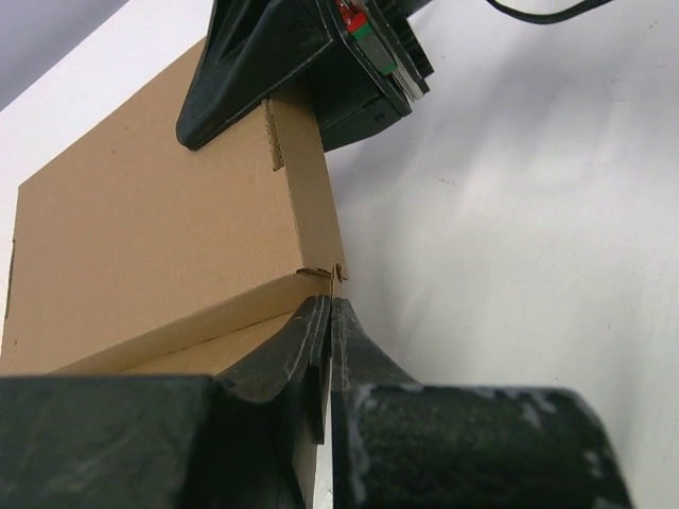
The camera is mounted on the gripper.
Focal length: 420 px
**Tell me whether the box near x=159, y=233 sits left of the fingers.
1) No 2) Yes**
2

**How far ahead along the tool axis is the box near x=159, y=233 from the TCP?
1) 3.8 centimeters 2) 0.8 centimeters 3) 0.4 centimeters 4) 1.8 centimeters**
1

